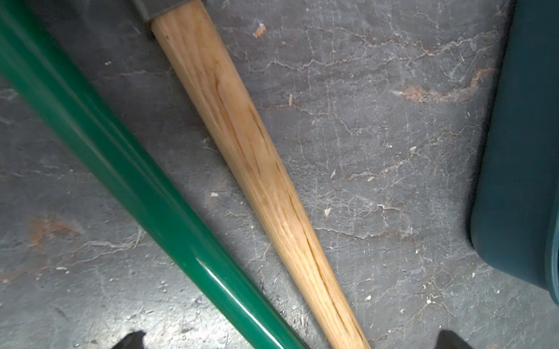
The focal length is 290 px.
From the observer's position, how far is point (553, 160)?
0.20 metres

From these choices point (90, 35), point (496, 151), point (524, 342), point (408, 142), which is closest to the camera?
point (90, 35)

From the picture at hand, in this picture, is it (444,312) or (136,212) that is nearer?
(136,212)

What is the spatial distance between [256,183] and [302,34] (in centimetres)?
9.5

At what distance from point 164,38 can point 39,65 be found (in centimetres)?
4.4

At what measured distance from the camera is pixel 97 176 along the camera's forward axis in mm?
119

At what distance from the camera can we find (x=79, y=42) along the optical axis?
0.438ft

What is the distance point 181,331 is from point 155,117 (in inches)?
4.25

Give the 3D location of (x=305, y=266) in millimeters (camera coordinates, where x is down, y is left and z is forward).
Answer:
(50, -15, 163)

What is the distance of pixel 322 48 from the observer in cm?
18.7

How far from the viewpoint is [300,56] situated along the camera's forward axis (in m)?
0.18

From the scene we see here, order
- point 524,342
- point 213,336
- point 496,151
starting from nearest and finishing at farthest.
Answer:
point 213,336, point 496,151, point 524,342

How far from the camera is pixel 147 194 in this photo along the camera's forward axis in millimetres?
124

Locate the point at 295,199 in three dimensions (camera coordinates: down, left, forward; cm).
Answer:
(1.3, -0.9, 15.7)

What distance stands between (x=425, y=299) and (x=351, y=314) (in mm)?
103

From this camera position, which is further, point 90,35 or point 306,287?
point 306,287

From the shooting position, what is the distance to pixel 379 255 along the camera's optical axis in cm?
21.8

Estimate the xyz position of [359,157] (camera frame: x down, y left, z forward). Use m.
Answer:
(-0.011, -0.057, 0.204)

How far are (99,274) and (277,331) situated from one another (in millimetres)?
94

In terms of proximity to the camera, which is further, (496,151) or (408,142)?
(496,151)

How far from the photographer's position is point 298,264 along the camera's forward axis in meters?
0.16

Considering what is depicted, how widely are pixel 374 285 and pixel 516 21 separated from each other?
0.826ft

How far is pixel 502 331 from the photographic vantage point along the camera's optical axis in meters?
0.30
